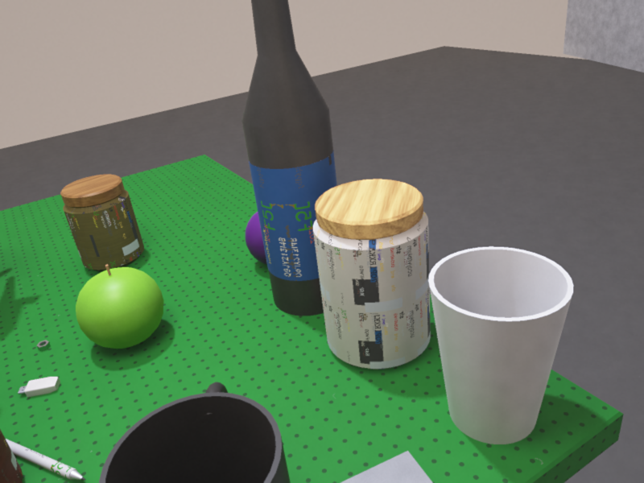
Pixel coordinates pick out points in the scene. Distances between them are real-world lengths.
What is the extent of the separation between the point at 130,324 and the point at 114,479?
211 millimetres

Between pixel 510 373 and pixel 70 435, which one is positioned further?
pixel 70 435

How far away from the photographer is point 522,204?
2368 millimetres

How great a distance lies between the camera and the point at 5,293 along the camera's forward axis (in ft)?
2.051

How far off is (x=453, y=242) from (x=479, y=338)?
73.34 inches

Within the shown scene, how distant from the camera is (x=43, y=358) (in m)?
0.507

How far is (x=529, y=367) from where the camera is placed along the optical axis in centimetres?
32.6

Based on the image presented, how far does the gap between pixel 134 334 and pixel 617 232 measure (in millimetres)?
2048

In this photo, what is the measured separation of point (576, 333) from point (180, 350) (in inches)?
55.10

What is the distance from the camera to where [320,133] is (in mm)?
452

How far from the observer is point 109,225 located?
0.618 meters

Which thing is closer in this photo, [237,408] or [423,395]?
[237,408]

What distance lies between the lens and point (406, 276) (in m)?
0.403

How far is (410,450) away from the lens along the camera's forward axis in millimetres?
370

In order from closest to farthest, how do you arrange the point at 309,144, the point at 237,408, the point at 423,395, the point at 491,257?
the point at 237,408, the point at 491,257, the point at 423,395, the point at 309,144

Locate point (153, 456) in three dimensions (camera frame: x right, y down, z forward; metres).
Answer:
(-0.096, 0.123, 0.309)

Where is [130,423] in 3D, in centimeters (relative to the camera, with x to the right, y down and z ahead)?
(-14.9, 14.1, 42.1)

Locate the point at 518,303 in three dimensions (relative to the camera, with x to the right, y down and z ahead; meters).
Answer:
(0.138, 0.044, 0.382)

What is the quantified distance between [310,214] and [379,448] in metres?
0.200

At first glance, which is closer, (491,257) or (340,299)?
(491,257)

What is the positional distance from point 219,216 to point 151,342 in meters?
0.276

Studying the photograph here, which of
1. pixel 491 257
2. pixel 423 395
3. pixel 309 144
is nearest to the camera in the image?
pixel 491 257

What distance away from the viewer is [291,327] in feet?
1.669
